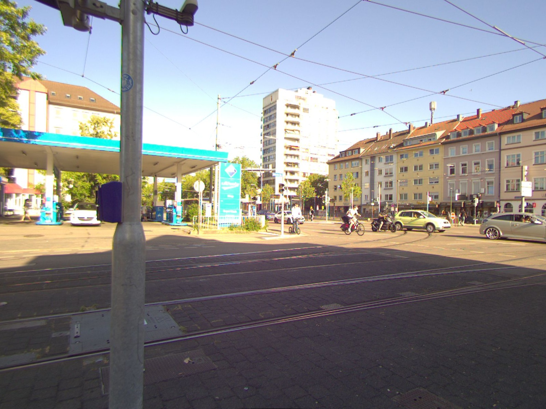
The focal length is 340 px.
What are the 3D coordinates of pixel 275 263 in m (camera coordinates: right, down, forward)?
(0.05, 1.38, 8.20)

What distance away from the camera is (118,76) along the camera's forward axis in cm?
166

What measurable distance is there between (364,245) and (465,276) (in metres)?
5.52

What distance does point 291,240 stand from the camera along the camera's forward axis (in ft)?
48.6

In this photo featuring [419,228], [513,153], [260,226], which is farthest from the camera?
[513,153]

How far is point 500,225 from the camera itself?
16.8 meters

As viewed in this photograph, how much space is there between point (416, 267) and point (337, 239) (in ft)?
21.5

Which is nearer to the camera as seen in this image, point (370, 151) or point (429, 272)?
point (429, 272)

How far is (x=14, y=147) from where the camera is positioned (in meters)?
21.4

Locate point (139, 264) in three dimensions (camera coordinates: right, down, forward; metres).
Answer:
(-3.13, 1.35, 7.86)

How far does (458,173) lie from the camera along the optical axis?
198ft

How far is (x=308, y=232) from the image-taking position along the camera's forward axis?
19843 mm

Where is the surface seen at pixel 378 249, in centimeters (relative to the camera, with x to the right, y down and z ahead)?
(356, 146, 1131)

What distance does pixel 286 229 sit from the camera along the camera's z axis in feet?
71.2

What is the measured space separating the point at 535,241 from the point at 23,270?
18.8 metres

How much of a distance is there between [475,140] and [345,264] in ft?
200

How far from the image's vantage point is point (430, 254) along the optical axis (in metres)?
10.2

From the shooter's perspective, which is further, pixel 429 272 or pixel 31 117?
pixel 31 117

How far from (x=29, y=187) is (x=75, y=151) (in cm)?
3094

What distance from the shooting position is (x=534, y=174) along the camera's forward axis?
165ft

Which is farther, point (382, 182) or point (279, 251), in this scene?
point (382, 182)

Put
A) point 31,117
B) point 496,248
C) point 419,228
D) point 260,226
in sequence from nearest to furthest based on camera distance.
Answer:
point 496,248, point 260,226, point 419,228, point 31,117

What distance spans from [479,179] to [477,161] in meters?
3.09
